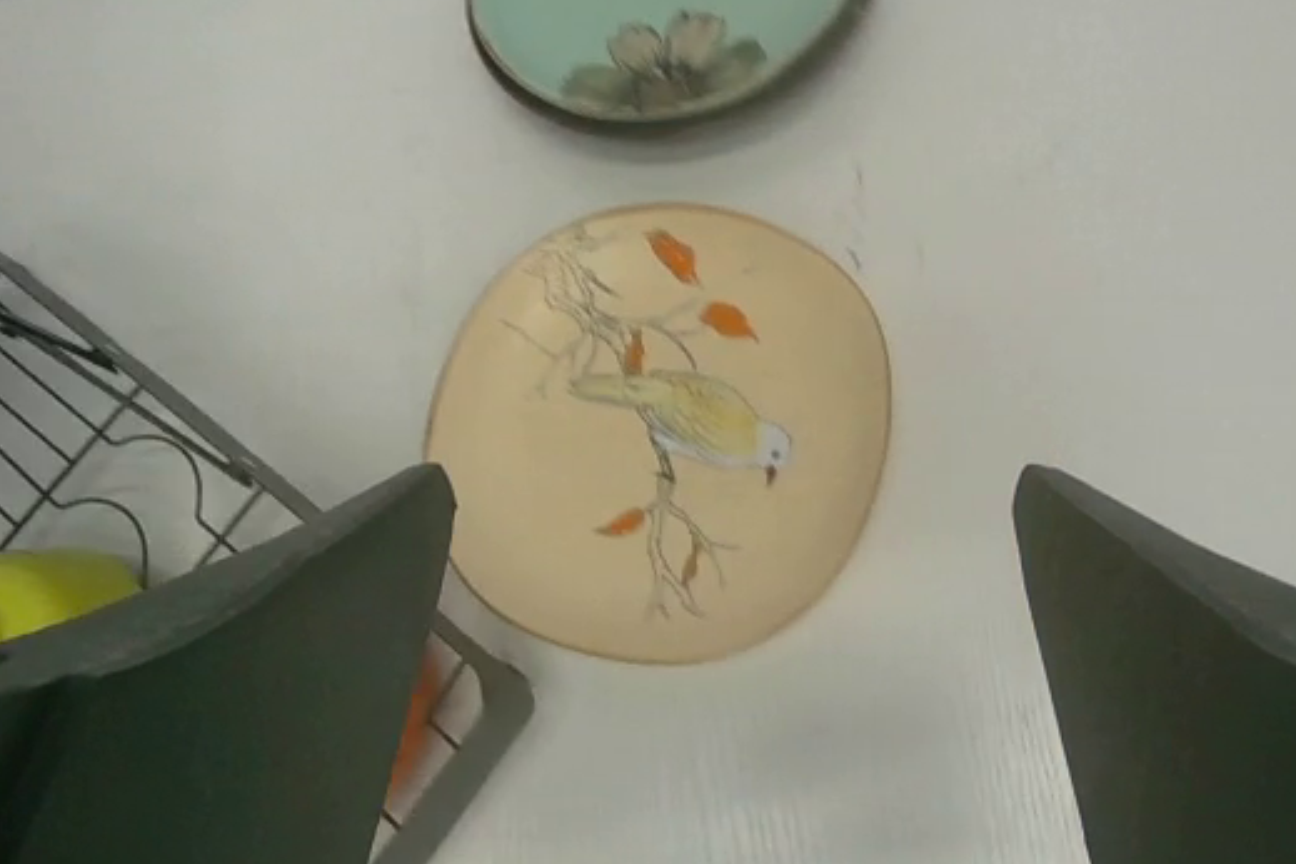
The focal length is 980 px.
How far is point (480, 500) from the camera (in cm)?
41.2
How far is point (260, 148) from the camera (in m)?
0.530
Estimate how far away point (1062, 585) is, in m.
0.132
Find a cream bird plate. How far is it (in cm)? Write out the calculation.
Pixel: (662, 410)
Endpoints: (603, 655), (713, 212)
Apparent size = √((713 - 603)² + (655 - 212)²) = 456 px
Physical size ≈ 19.9 cm
Distance = focal length · physical size / apparent size = 980 · 19.9 / 456 = 42.8 cm
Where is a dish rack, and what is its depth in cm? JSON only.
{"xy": [68, 448], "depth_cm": 46.7}
